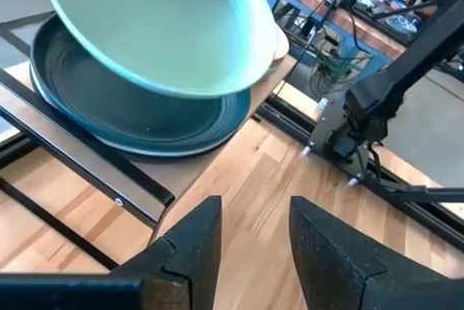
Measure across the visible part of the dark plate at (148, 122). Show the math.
Real span ≈ 17.2 cm
Edge pixels: (31, 60), (229, 137)
Span in pixels = √((229 − 31)² + (137 − 60)²) = 212 px
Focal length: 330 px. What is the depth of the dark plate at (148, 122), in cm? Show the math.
Distance = focal length × real span / span in pixels = 330 × 17.2 / 212 = 26.8 cm
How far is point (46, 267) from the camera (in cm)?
33.6
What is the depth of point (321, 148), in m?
0.64
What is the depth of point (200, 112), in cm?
31.8
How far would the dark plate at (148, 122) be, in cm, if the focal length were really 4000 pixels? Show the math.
Distance = focal length × real span / span in pixels = 4000 × 17.2 / 212 = 324.5 cm
